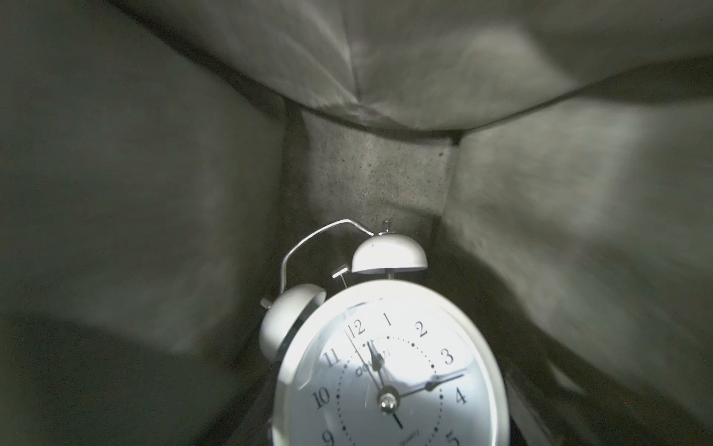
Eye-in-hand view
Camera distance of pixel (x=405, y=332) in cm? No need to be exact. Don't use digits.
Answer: eight centimetres
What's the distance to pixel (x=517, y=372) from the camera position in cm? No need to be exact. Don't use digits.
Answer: eight centimetres
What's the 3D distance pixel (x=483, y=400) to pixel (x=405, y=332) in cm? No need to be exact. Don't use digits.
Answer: three centimetres
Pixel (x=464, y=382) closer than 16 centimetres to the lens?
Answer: yes
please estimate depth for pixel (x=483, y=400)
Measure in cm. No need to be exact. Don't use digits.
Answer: seven centimetres
